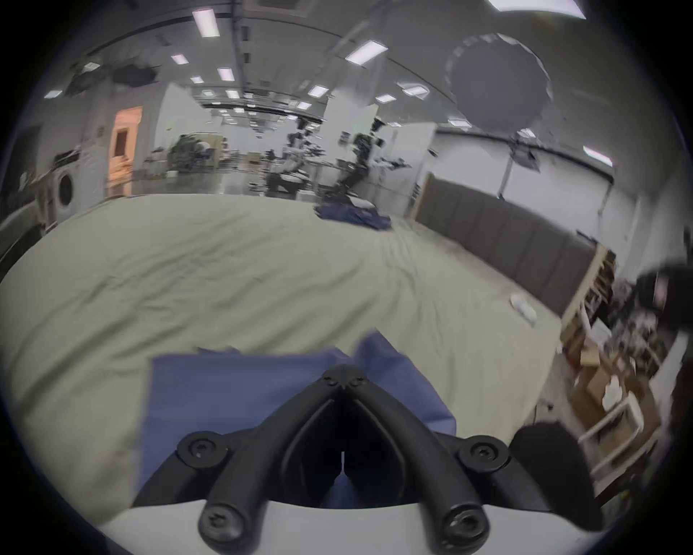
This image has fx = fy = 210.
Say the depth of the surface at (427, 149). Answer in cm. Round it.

about 236 cm

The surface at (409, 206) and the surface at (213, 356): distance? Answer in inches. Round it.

about 122 in

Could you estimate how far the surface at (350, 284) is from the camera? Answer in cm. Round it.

about 36 cm

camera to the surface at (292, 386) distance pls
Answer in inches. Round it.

about 6 in

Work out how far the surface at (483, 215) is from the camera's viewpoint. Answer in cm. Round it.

about 90 cm

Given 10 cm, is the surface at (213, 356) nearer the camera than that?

no

